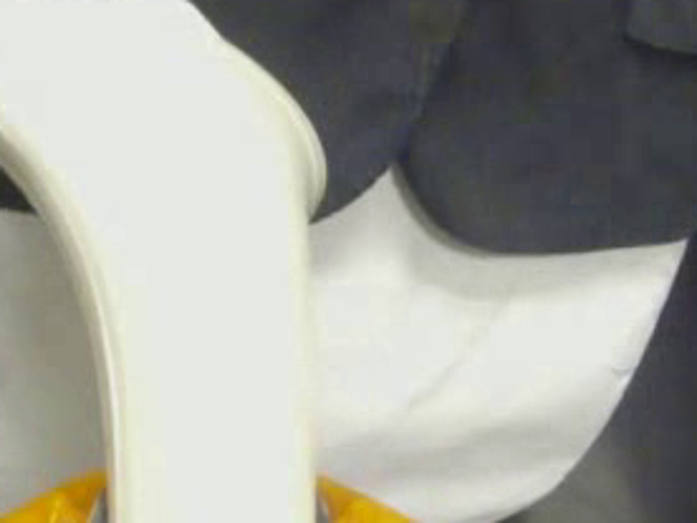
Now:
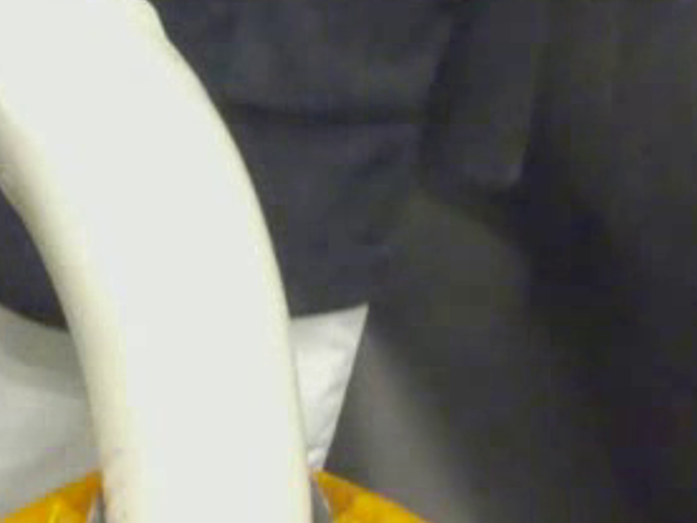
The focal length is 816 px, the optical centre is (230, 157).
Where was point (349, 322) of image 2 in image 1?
[673, 251]
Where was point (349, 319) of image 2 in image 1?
[673, 249]
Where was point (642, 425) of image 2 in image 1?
out of view
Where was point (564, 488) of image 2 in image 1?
out of view
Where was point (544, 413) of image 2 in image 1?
out of view
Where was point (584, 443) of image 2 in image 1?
out of view
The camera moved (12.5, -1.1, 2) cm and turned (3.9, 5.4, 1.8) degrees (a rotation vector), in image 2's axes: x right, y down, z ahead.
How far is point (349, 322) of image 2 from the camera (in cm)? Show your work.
In image 1: (673, 251)
Lens distortion: too large to triangulate
Depth ≈ 32.3 cm
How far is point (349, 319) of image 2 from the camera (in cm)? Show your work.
In image 1: (673, 249)
Lens distortion: too large to triangulate
Depth ≈ 32.2 cm
